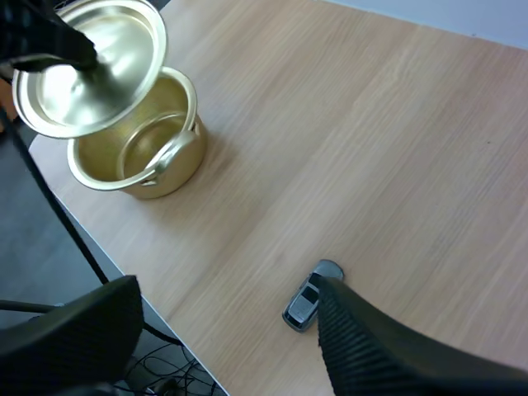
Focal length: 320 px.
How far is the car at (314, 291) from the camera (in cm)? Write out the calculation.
Actual size ~ 6.8 cm
Opposite edges: (290, 327), (335, 262)
Apparent size = sqrt((335 - 290)**2 + (327 - 262)**2) = 79 px
Depth = focal length * actual size / apparent size = 320 * 6.8 / 79 = 27.5 cm
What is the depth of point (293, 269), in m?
0.31
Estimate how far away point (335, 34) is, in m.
0.42
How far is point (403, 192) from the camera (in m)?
0.31
